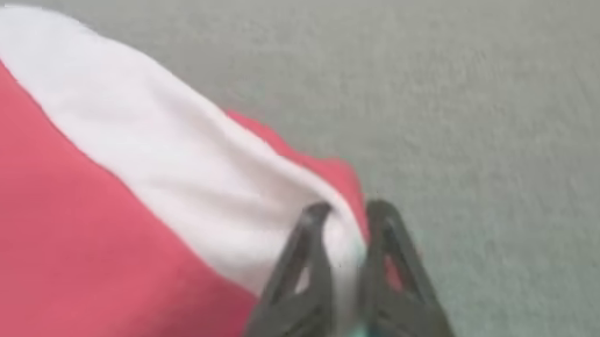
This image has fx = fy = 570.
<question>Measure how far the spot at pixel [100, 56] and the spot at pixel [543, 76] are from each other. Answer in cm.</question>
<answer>18.1</answer>
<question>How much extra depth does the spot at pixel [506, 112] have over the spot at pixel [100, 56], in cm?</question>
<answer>4.5</answer>
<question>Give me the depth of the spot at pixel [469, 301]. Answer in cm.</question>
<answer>17.9</answer>
